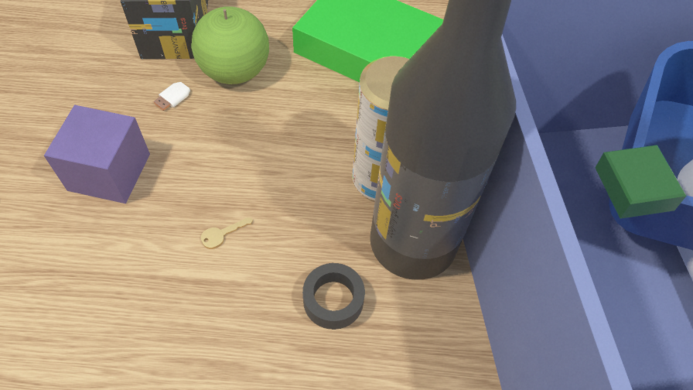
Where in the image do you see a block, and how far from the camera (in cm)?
(98, 153), 49.8 cm

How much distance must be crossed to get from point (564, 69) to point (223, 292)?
0.338 m

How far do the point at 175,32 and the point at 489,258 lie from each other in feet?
1.209

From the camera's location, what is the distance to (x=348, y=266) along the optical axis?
1.616 ft

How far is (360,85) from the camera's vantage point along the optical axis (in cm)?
44.6

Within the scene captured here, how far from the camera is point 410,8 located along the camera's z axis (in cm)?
62.8

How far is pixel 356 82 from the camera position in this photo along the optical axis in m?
0.621

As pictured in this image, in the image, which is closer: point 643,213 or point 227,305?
point 643,213

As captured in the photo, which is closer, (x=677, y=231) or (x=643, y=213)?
(x=643, y=213)

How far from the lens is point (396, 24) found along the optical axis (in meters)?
0.615

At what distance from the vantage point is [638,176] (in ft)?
1.325

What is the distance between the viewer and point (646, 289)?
1.668ft

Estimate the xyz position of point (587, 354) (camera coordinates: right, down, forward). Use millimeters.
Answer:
(126, 83, 320)

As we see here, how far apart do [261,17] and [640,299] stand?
46.3 centimetres

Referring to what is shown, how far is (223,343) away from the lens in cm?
47.5

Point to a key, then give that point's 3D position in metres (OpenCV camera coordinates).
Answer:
(219, 234), at (-0.108, 0.034, 0.521)

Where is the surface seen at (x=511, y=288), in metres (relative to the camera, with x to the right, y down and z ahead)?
(0.114, 0.064, 0.423)

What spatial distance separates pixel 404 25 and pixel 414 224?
26.3 cm

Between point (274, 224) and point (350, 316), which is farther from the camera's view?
point (274, 224)

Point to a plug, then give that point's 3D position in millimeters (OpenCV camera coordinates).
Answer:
(172, 96), at (-168, -95, 594)
